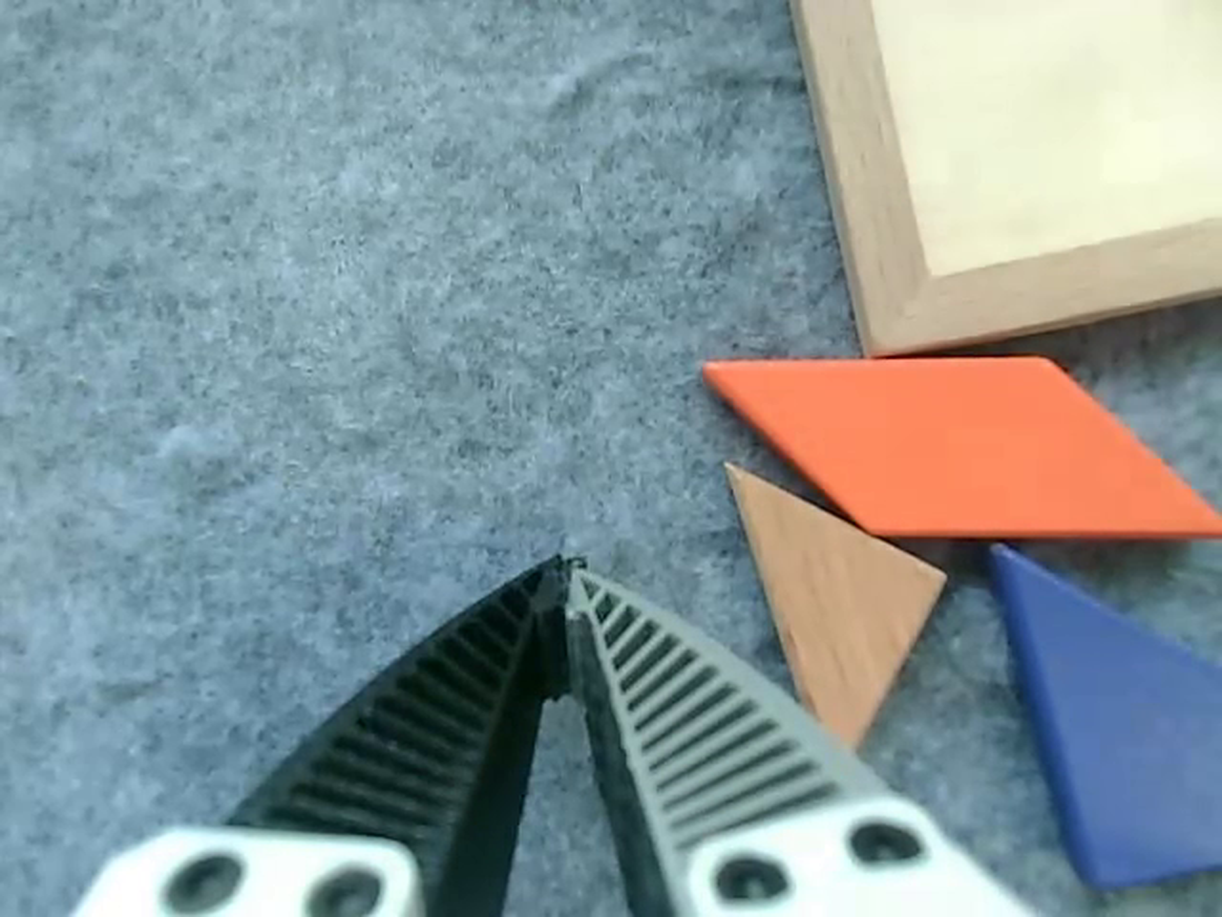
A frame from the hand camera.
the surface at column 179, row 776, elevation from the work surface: 0 millimeters
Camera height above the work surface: 133 millimeters
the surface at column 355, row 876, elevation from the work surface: 62 millimeters
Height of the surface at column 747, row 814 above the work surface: 51 millimeters
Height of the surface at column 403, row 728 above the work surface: 41 millimeters
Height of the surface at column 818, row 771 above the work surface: 46 millimeters
